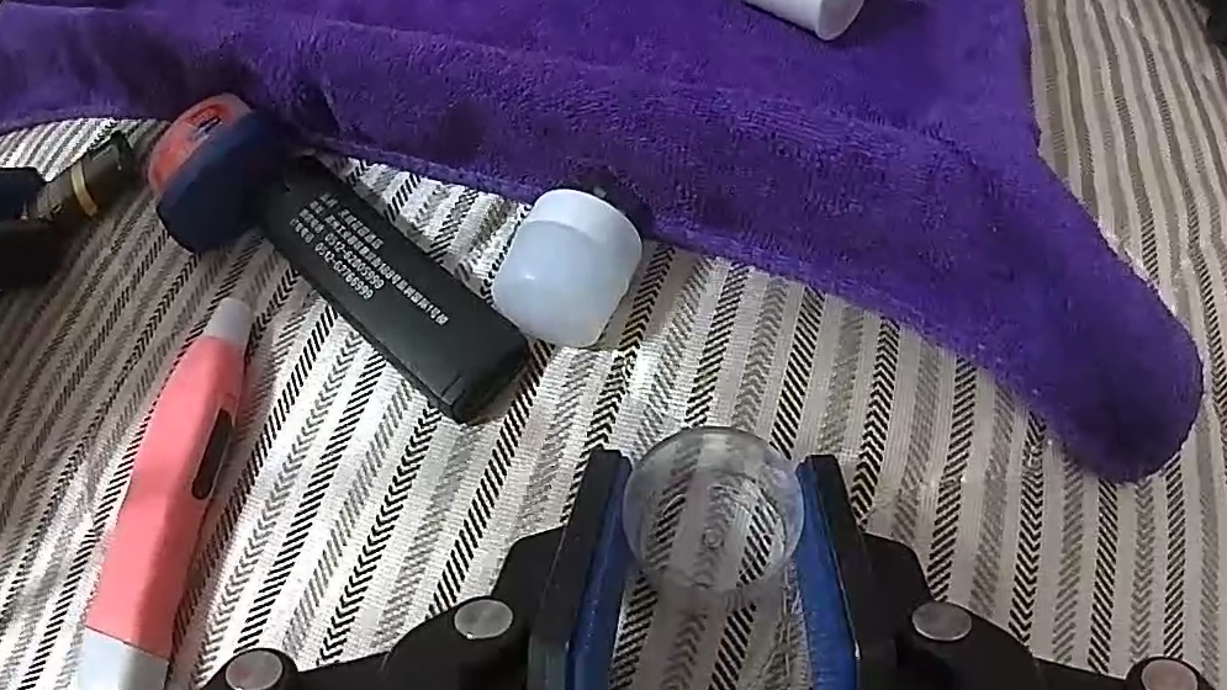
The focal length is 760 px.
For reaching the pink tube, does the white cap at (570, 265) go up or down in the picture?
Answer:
down
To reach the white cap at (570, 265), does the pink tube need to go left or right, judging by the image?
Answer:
right
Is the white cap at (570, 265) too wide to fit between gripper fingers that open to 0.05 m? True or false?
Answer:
false
